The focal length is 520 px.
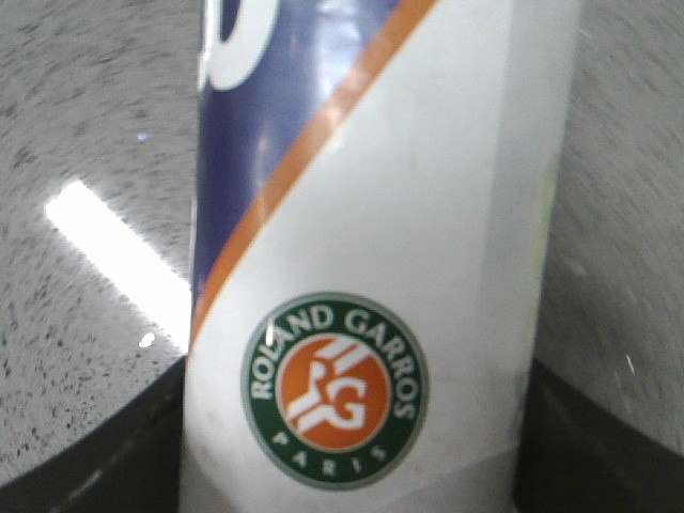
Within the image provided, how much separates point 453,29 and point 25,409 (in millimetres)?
199

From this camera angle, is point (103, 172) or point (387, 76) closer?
point (387, 76)

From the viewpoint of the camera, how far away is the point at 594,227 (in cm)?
21.0

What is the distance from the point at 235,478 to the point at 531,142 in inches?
2.60

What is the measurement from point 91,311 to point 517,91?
0.576ft

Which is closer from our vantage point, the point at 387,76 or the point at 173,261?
the point at 387,76

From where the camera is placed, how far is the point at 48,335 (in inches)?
7.61

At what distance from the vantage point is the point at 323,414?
0.242ft

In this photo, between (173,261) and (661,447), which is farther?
(173,261)

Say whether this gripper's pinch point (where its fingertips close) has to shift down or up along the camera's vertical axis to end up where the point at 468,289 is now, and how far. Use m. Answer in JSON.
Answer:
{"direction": "up", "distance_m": 0.025}

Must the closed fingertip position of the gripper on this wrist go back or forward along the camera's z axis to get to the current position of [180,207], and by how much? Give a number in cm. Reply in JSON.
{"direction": "forward", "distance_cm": 8.1}

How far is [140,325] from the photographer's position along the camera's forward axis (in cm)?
19.6

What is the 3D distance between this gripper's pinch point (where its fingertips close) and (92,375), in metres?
0.122

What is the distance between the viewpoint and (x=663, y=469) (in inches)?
2.69

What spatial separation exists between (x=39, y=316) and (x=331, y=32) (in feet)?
0.577

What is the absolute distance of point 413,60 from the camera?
0.068m

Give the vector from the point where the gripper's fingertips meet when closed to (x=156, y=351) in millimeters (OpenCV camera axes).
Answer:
(-71, 8, 78)

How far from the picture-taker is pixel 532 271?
84mm

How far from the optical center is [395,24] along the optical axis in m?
0.067

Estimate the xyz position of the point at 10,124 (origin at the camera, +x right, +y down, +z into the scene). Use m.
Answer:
(-0.124, -0.045, 0.196)

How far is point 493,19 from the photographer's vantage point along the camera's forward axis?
0.069 m

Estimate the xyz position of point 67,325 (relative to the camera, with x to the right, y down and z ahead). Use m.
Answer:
(-0.102, 0.029, 0.194)

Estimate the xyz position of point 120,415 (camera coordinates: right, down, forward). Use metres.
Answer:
(-0.038, 0.028, 0.088)

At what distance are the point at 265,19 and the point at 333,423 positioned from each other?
0.055 metres

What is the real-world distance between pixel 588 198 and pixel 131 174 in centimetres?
17.7
